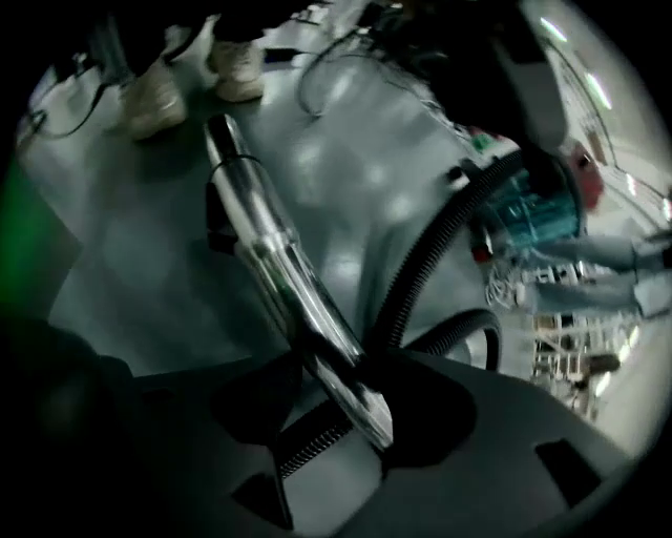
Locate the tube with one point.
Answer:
(261, 242)

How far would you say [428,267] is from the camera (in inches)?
5.92

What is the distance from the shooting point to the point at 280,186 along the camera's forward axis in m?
0.19

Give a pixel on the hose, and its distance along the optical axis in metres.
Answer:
(431, 253), 0.147 metres

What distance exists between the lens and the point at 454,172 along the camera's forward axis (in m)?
0.40

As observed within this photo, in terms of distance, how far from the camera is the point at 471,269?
0.36 m

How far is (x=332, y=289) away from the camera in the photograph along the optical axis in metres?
0.20

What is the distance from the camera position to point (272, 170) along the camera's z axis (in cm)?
18.7

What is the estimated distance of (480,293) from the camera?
1.200 feet

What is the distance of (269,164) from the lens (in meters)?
0.19
